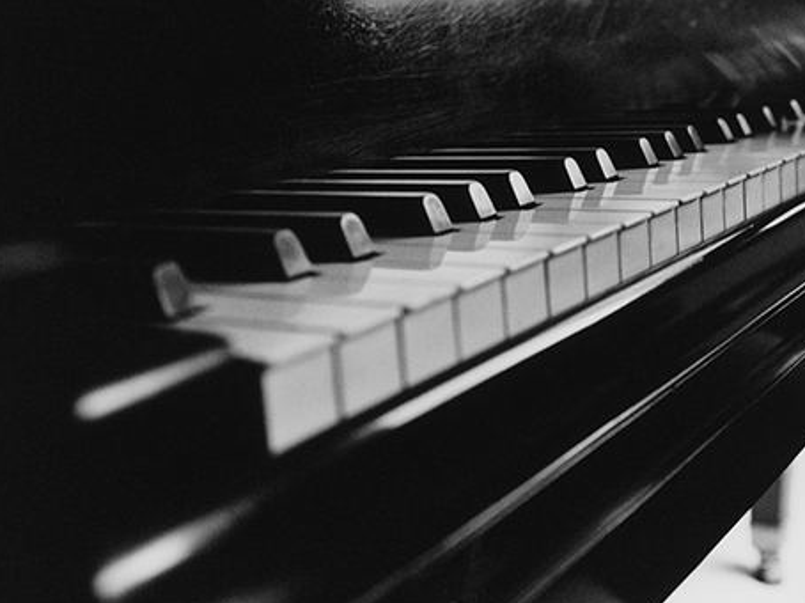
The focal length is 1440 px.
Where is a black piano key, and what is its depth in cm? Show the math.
Position in the image: (204, 249)
Opposite edges: (71, 233), (312, 265)
Span in the image = √((312 - 71)² + (265 - 233)²) = 243 px
Real span ≈ 9.0 cm
Depth = focal length · real span / span in the image = 1440 · 9.0 / 243 = 53.3 cm
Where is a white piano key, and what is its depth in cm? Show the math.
Position in the image: (369, 291)
Opposite edges: (217, 288), (458, 343)
Span in the image = √((458 - 217)² + (343 - 288)²) = 247 px
Real span ≈ 8.8 cm
Depth = focal length · real span / span in the image = 1440 · 8.8 / 247 = 51.3 cm
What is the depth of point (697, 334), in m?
0.66
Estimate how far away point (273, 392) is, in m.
0.46
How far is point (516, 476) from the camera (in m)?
0.55
